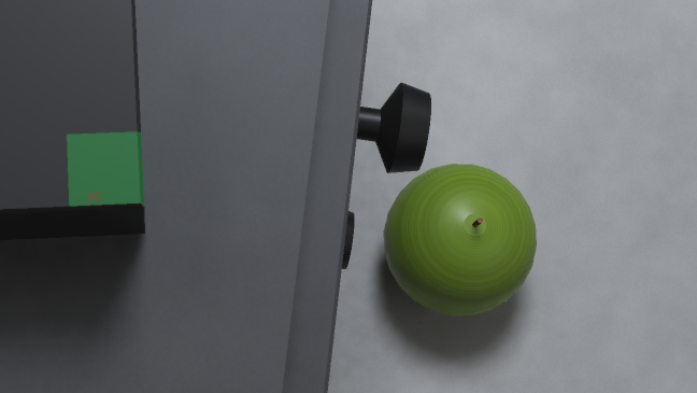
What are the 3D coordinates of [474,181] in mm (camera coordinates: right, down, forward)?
(57, -7, 642)

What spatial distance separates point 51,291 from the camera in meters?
0.319

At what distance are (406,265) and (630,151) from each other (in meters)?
0.149

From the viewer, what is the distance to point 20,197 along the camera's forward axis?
0.294 metres

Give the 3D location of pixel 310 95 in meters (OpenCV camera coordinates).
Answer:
(-0.009, -0.024, 0.338)

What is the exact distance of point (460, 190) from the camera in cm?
63.8

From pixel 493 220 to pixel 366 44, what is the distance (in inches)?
11.25

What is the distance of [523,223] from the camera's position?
0.643 metres

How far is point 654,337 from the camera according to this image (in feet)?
2.294

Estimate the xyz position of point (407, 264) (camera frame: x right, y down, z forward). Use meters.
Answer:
(0.026, 0.031, 0.642)

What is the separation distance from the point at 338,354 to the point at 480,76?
0.158 metres

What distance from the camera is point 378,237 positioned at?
2.271 feet

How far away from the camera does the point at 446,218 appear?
2.076 ft

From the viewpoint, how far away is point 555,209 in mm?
707

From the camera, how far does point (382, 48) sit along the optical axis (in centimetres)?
71.5

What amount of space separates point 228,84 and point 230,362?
6.6 cm
